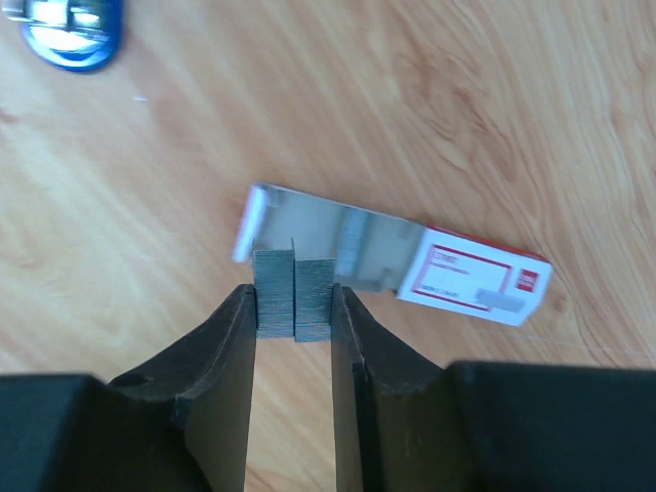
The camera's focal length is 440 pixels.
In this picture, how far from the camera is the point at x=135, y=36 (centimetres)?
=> Approx. 17.2 centimetres
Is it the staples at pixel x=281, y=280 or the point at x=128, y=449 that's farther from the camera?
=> The staples at pixel x=281, y=280
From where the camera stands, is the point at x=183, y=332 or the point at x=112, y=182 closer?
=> The point at x=112, y=182
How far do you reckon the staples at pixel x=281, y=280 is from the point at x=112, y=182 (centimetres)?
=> Approx. 10.3 centimetres
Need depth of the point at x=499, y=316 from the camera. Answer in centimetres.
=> Approx. 23.0 centimetres
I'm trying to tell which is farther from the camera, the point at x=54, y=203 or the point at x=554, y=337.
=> The point at x=554, y=337
